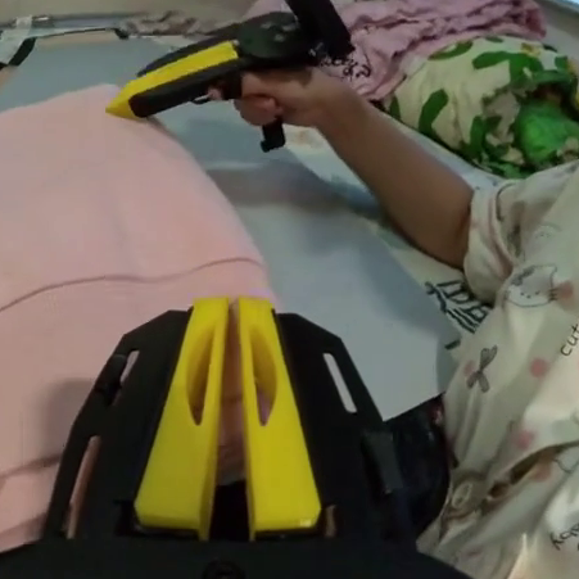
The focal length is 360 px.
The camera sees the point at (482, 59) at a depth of 77 centimetres.
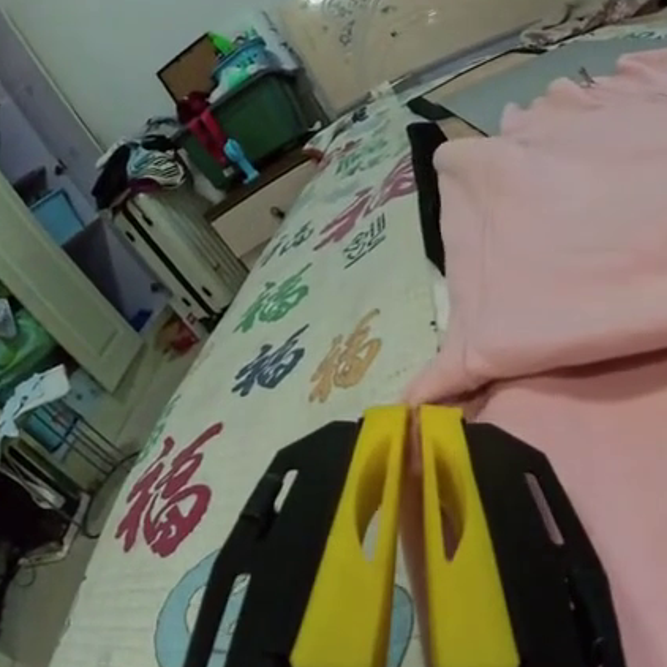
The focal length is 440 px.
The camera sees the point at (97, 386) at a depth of 230 centimetres.
